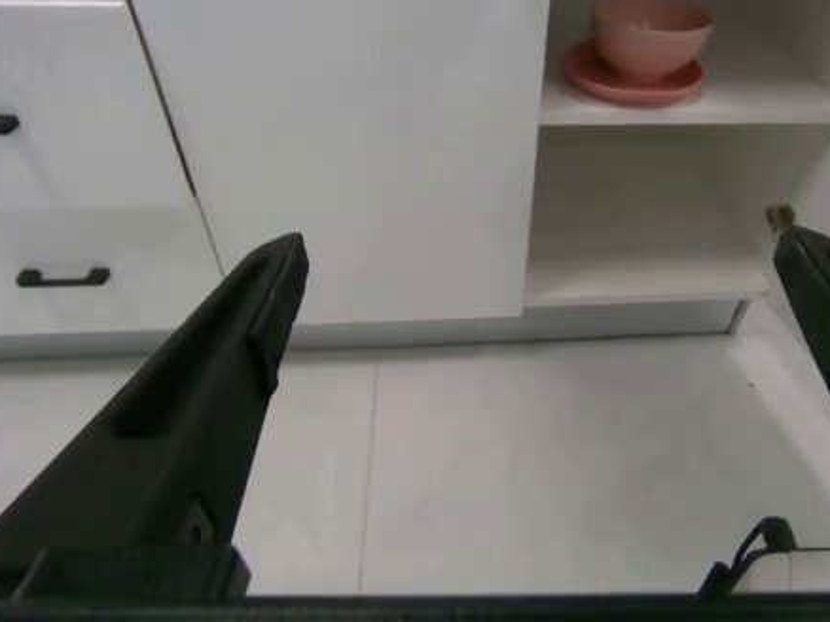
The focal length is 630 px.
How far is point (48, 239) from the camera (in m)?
0.733
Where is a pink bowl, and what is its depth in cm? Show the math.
Location: (641, 46)
Opposite edges: (594, 37), (705, 37)
Apparent size = 705 - 594 = 111 px
Real size ≈ 12.8 cm
Distance from the camera = focal length * real size / apparent size = 630 * 12.8 / 111 = 72.6 cm
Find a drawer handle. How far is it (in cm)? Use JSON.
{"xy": [0, 126], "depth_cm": 60.6}
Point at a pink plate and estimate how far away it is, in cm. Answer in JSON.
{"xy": [590, 73], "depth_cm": 74.7}
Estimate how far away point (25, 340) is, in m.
0.887
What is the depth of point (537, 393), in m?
0.908
